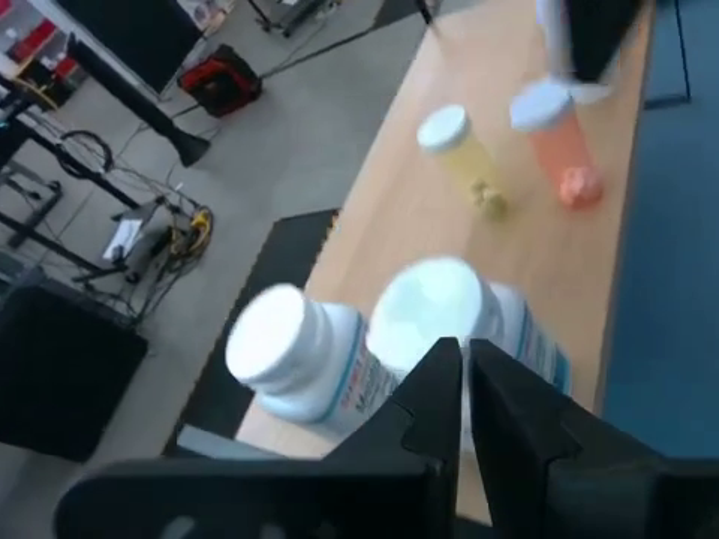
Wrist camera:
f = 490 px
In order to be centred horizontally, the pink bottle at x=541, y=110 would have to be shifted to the left.
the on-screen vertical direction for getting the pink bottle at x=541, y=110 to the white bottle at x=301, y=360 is down
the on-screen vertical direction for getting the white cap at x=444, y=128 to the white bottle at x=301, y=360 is down
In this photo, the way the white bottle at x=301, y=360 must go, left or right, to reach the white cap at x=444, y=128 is right.
